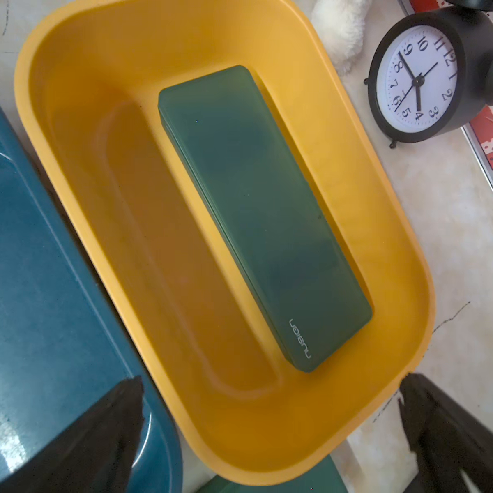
In normalised coordinates running from -1 at the right edge to +1 at the left edge, is the alarm clock's horizontal coordinate negative or positive?
negative
Which direction in the picture, left or right, would the alarm clock travel if it were pushed directly away from the gripper?
right
